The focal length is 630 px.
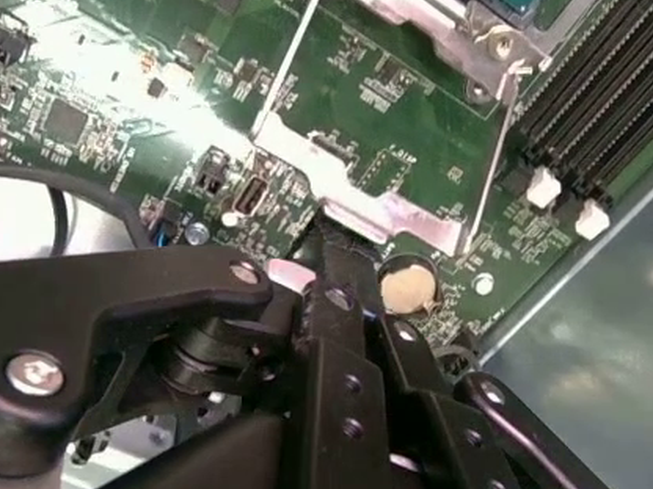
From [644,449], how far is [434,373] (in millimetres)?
183

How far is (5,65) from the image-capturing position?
17.7cm

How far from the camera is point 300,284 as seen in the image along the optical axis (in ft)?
0.443

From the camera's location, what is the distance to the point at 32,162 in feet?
0.630

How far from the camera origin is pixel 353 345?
11.5cm

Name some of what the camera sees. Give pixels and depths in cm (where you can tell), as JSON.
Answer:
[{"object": "cpu cover", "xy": [379, 209]}, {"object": "motherboard", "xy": [27, 14], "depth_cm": 17.1}]

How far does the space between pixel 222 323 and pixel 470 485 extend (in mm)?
51

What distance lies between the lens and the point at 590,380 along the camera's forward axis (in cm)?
23.0

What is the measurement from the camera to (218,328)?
0.111 meters

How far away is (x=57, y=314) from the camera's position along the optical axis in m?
0.077

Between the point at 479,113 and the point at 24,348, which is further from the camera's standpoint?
the point at 479,113

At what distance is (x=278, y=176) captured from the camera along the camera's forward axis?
0.654ft

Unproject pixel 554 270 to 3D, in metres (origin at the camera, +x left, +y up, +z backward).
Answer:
(-0.079, -0.009, -0.220)

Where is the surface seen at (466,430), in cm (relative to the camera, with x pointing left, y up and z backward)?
(-2.2, -2.9, -9.5)

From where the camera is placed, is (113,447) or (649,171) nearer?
(113,447)

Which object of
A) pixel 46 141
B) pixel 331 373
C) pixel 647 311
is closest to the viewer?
pixel 331 373

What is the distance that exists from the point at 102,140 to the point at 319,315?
0.352 ft

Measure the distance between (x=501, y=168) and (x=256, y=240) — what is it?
0.082 meters
